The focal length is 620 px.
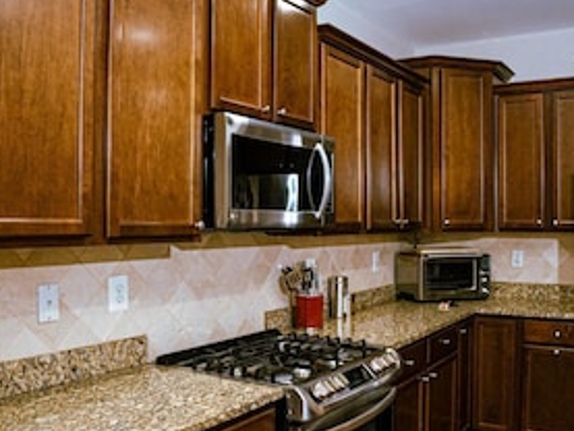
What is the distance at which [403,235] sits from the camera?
14.9 ft

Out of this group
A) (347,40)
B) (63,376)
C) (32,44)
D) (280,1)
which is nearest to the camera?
(32,44)

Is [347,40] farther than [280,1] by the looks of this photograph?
Yes

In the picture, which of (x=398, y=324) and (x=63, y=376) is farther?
(x=398, y=324)

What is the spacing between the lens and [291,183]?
101 inches

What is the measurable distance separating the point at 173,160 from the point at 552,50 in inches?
129

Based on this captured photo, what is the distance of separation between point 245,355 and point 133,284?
54 centimetres

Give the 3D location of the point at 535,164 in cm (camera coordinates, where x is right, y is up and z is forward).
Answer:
(166, 33, 408)

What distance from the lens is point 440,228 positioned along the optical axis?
13.4 ft

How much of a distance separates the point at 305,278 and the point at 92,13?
1837 millimetres

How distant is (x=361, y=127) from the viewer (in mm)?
3373

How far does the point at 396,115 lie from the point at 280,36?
1326 mm

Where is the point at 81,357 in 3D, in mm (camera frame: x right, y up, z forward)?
(-705, -495, 2167)

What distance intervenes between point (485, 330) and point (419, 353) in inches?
36.9

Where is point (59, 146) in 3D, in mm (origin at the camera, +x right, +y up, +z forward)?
(-623, 188, 1758)

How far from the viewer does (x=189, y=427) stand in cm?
170

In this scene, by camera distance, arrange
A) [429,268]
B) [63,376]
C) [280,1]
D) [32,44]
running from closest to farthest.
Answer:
[32,44] → [63,376] → [280,1] → [429,268]

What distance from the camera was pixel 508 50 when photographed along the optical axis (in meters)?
4.47

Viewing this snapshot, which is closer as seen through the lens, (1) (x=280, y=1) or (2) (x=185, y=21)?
(2) (x=185, y=21)

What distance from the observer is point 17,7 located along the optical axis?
168cm

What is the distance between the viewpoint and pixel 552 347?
3676 millimetres

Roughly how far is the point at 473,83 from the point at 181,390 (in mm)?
3023

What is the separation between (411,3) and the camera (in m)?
3.80
